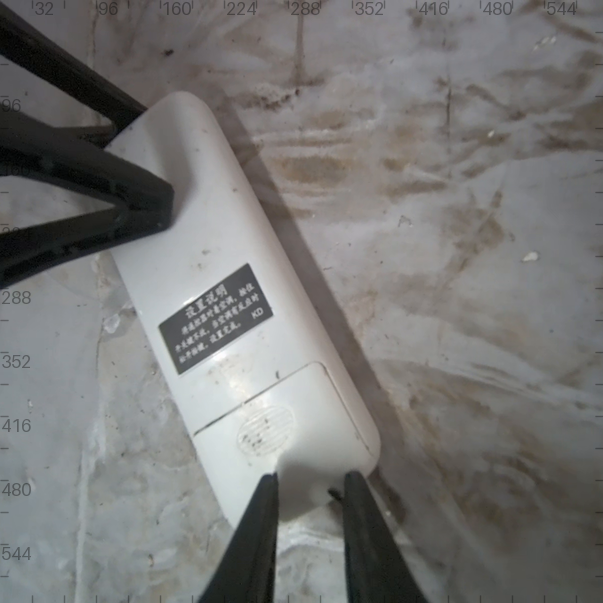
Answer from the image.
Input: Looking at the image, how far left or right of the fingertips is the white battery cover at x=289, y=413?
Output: 0.005 m to the left
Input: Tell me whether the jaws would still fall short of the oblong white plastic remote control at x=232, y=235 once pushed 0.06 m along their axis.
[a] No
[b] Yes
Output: a
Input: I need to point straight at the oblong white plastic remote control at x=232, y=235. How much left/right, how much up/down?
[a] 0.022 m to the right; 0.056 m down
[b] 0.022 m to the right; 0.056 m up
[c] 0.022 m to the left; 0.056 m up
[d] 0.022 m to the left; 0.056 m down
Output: c
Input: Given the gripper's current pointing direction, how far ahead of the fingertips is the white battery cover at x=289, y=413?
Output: 0.011 m
